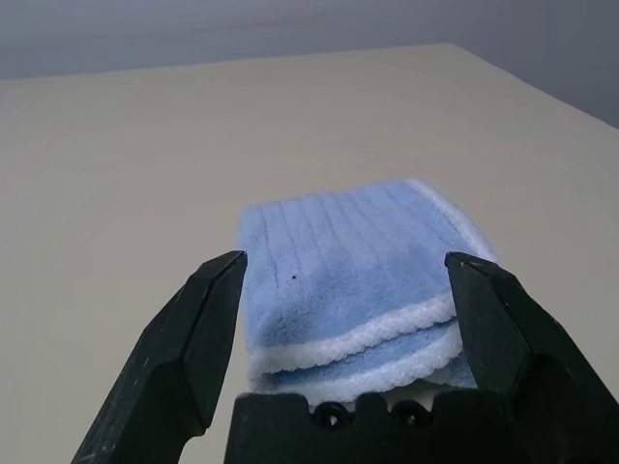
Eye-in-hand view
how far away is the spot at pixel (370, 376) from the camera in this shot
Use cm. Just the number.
13.8
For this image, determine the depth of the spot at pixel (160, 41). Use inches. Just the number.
28.1
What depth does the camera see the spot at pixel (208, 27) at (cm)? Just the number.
69.9
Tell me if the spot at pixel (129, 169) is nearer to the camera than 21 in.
Yep
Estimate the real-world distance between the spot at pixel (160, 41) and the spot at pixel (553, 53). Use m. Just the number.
0.737
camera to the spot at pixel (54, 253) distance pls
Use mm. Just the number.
281
